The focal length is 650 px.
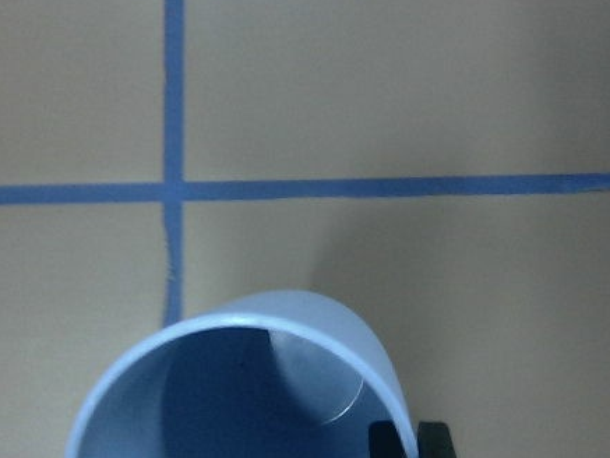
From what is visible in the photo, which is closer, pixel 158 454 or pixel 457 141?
pixel 158 454

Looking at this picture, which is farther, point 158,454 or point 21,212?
point 21,212

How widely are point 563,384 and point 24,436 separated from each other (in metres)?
0.28

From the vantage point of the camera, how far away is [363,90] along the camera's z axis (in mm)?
331

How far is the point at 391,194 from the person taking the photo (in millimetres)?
330

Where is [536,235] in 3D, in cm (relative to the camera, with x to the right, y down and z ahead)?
(11.9, 0.3, 32.7)

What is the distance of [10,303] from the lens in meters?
0.34

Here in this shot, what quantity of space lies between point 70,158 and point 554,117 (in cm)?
24.7

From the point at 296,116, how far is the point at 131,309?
0.422 feet

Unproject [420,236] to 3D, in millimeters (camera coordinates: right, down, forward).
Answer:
(59, 4, 331)

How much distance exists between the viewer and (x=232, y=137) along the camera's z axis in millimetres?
336

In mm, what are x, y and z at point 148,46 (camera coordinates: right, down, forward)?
(-78, -92, 337)

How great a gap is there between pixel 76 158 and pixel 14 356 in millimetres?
105

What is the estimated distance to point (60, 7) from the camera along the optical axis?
0.34 m

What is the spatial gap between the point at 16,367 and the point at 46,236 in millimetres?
68

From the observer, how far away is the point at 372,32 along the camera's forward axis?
1.084ft

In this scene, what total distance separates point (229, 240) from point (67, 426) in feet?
0.41

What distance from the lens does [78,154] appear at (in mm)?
341

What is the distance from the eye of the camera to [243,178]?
1.102 ft

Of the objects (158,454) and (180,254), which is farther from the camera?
(180,254)

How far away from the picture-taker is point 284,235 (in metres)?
0.34
